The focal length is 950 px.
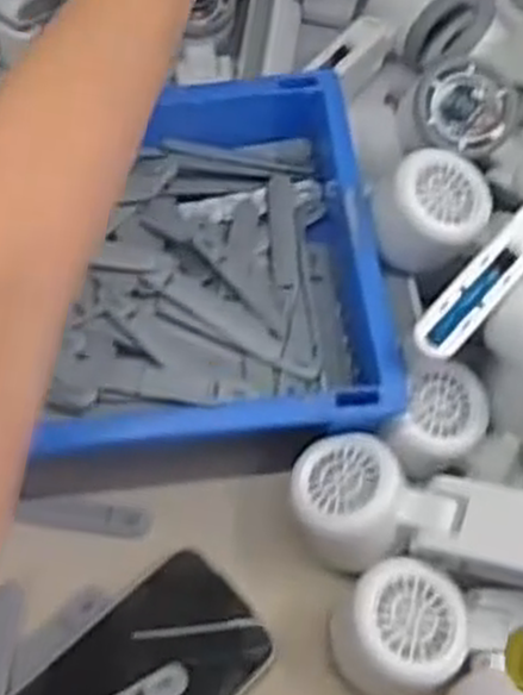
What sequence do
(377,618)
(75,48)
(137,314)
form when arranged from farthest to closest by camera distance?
1. (137,314)
2. (377,618)
3. (75,48)

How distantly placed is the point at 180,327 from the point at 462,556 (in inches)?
7.18

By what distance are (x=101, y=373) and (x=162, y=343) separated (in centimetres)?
3.7

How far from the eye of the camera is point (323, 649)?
0.50 meters

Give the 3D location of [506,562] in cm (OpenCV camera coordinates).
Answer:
(11.3, 9.8, 45.8)

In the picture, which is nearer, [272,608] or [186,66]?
[272,608]

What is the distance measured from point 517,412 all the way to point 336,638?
15.3cm

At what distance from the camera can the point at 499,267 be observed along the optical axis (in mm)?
483

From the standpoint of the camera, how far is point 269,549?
1.703 feet

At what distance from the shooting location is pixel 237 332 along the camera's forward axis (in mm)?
521

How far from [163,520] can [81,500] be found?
4.7 cm

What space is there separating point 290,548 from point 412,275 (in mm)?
165

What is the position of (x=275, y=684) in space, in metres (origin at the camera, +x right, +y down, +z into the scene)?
(0.006, 0.166, 0.492)

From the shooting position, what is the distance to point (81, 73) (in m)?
0.37

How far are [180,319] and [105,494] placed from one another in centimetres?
10.5

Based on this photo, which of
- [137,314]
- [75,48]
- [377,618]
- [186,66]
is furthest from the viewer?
[186,66]

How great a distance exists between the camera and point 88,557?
1.708 feet

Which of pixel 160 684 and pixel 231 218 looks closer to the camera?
pixel 160 684

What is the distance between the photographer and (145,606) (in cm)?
50.6

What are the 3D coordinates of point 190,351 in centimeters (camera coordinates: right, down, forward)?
(-3.9, 0.2, 51.1)

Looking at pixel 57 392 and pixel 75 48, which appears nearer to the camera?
pixel 75 48

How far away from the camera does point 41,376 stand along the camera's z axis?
352mm

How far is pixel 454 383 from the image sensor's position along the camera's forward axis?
52.0 cm
